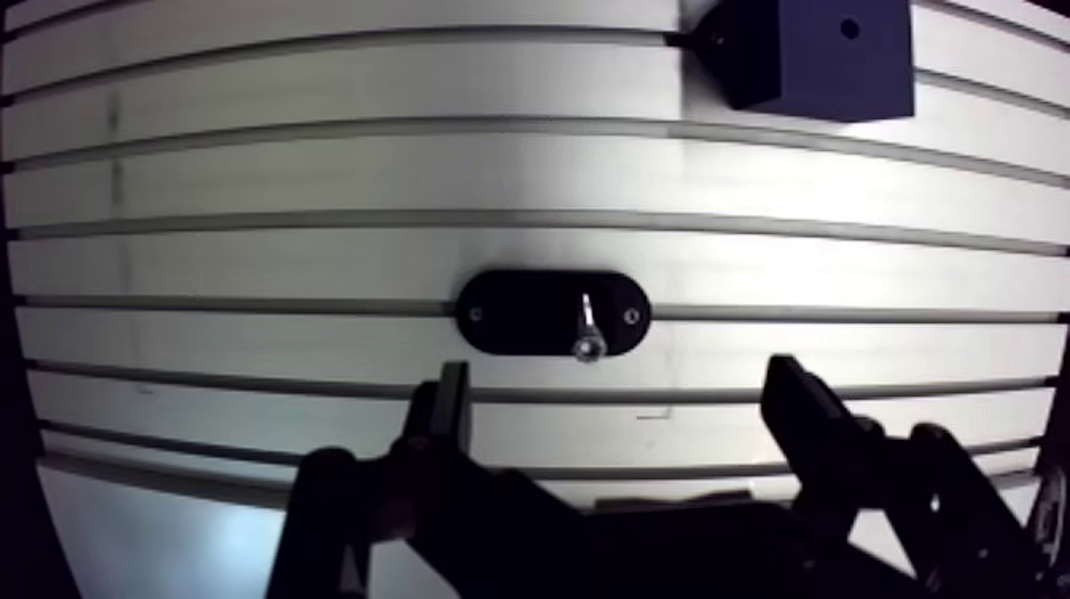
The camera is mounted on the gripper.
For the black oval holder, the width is 5 cm.
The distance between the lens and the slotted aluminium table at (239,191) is 33 cm.
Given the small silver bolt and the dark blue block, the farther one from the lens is the small silver bolt.
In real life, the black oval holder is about 11 cm long.
